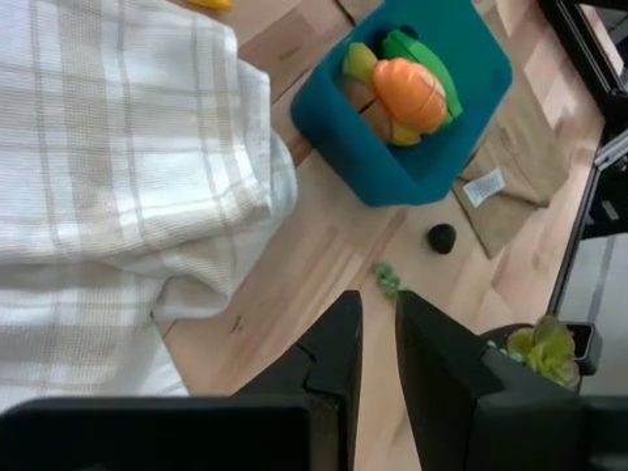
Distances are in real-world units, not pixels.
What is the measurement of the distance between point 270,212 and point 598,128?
0.623m

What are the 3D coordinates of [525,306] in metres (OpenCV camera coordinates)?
(0.226, 0.076, 0.436)

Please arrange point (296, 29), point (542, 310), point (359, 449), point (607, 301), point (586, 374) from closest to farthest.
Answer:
point (359, 449) < point (296, 29) < point (586, 374) < point (542, 310) < point (607, 301)

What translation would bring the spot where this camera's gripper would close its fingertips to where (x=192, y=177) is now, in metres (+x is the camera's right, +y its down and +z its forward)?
(-0.085, -0.052, 0.133)

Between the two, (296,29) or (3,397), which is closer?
(3,397)

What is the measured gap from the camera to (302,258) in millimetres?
306

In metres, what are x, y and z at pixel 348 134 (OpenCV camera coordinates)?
(0.024, -0.068, 0.284)

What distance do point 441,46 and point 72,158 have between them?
1.042ft

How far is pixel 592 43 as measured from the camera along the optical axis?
24.06 inches

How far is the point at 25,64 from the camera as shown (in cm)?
21.4

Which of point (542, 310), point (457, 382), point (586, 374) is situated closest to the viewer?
point (457, 382)

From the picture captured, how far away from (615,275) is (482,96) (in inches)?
105.72

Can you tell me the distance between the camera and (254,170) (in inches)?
10.31

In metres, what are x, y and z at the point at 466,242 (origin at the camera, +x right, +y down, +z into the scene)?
(0.149, 0.007, 0.403)

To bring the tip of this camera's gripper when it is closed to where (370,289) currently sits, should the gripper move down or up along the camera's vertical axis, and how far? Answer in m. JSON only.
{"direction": "down", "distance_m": 0.023}

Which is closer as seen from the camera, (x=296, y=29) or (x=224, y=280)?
(x=224, y=280)

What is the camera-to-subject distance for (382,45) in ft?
1.180

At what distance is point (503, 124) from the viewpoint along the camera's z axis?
0.469m

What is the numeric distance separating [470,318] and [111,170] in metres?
0.318

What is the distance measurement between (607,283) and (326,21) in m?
2.674

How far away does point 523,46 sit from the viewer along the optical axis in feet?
1.755

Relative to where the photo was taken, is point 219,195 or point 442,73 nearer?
point 219,195

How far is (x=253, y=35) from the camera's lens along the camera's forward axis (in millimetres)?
318

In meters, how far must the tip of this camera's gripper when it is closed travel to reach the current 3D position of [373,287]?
0.229

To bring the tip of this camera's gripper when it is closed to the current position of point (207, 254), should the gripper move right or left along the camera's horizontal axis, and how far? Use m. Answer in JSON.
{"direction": "left", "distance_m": 0.075}

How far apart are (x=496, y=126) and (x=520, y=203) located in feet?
0.296

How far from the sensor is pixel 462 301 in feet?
1.268
